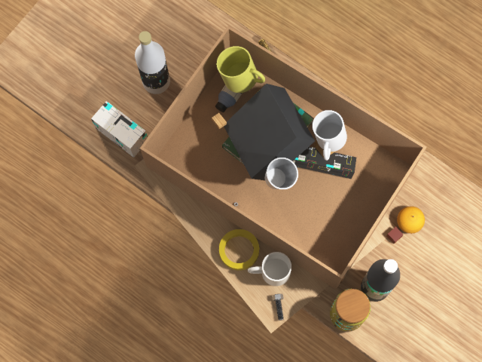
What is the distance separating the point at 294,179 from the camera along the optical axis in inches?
97.00

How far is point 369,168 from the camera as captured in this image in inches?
104.62

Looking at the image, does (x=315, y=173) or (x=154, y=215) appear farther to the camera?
(x=154, y=215)

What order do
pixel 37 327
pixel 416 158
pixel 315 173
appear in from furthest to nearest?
1. pixel 37 327
2. pixel 315 173
3. pixel 416 158

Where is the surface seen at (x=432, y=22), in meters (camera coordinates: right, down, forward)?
(0.727, -0.601, 3.773)

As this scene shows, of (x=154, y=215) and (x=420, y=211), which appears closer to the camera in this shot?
(x=420, y=211)

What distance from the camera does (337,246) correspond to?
2603 millimetres

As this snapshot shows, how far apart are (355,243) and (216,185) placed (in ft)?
1.307

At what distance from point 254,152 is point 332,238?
1.028ft

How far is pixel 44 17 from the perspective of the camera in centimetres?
278.8

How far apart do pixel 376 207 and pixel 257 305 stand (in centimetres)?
40.9

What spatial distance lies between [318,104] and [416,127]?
1.076m

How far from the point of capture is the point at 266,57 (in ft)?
8.554

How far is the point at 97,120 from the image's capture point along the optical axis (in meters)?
2.622

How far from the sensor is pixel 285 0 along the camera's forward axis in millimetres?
3803

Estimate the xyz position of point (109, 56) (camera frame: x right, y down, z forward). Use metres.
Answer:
(-0.364, -0.343, 2.755)

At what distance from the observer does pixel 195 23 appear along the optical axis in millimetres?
2779
